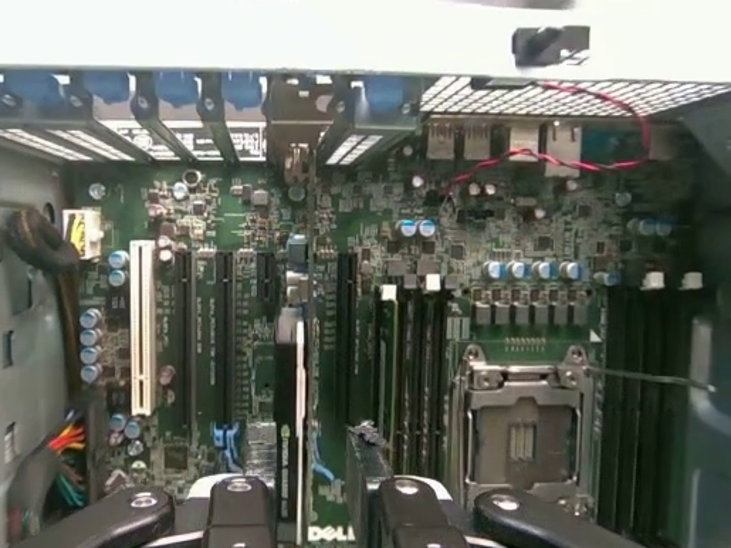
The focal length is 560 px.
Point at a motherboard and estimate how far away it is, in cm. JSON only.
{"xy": [412, 297], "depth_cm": 28.0}
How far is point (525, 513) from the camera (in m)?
0.098
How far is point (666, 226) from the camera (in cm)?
28.7
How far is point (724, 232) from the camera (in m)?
0.274
